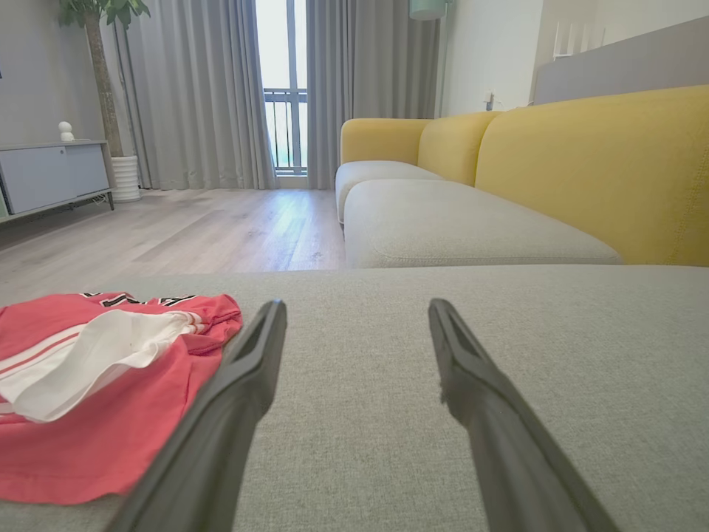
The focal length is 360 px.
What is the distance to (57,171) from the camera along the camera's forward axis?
2141 millimetres

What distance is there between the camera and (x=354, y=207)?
1.266m

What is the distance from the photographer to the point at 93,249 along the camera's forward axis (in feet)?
5.966

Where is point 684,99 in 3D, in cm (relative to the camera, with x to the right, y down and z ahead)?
(66.6, -33.8, 70.9)

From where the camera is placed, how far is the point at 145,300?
41.7cm

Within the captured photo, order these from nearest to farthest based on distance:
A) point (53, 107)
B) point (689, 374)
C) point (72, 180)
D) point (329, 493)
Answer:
point (329, 493) < point (689, 374) < point (72, 180) < point (53, 107)

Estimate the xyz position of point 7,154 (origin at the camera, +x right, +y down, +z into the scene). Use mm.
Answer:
(-1755, -570, 1776)

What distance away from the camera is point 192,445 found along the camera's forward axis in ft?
0.198

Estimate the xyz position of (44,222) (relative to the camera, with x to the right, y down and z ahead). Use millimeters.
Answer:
(-2061, -295, 2352)

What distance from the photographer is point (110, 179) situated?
2.704 m

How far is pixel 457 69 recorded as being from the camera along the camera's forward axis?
294.4cm

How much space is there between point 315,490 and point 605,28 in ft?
7.234

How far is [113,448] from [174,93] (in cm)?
407.0

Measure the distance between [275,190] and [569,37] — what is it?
271.1 cm

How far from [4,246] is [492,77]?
295.0cm

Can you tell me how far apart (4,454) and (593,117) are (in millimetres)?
1239

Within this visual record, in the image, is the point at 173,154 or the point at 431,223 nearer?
the point at 431,223

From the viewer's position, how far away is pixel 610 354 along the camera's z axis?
11.90 inches

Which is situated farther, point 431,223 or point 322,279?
point 431,223

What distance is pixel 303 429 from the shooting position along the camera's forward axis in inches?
9.11

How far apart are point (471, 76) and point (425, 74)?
1071 millimetres

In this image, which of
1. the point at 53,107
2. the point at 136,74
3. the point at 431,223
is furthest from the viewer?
the point at 136,74

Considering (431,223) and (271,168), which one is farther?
(271,168)
